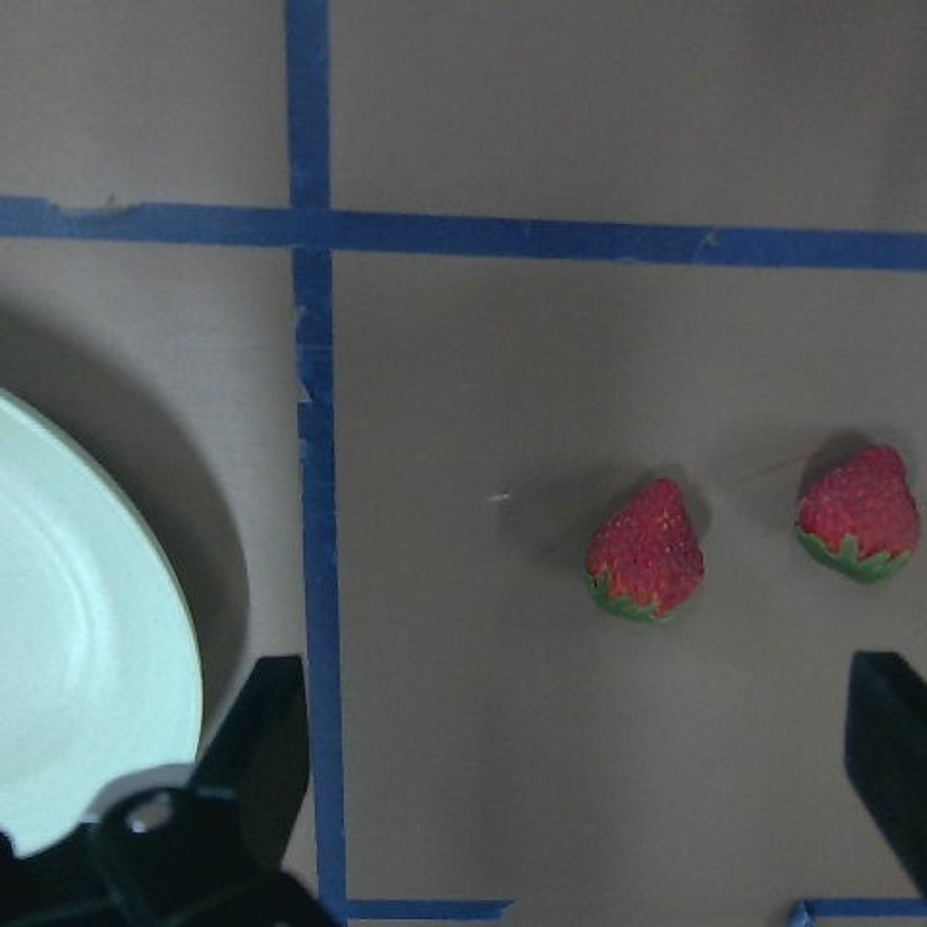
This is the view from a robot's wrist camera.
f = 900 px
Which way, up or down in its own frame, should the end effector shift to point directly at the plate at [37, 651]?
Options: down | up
down
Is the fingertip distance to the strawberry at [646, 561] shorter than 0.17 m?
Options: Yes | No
Yes
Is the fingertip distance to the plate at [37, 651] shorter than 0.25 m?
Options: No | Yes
Yes
